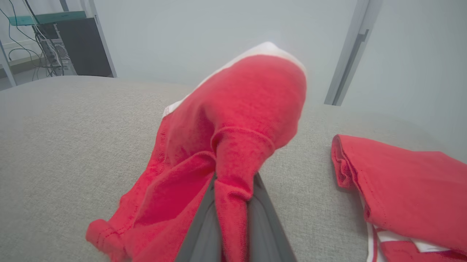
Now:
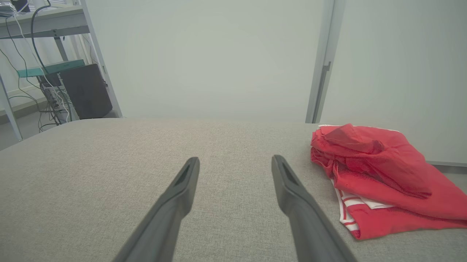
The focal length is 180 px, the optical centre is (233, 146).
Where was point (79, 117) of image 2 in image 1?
[78, 75]
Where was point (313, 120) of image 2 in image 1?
[334, 101]
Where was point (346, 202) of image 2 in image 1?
[381, 235]
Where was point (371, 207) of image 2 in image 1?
[420, 250]
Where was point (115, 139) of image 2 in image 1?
[82, 101]
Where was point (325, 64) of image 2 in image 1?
[361, 32]
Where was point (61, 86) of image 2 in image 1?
[58, 39]
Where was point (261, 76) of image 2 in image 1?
[278, 41]
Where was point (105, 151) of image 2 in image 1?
[64, 115]
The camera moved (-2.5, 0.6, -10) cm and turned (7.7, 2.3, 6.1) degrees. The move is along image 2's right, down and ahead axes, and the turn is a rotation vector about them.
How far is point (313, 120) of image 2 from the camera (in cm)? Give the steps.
In image 1: (334, 101)
Lens distortion: small
Without the rotation = (334, 101) rotated by (-7.7, -2.3, -6.1) degrees = (318, 117)
Disparity in x = 318 − 313 = 5 px, too small to triangulate
Depth by eye ≈ 83.8 cm
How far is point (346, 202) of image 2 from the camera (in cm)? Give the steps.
In image 1: (381, 235)
Lens distortion: too large to triangulate
Depth by eye ≈ 25.1 cm
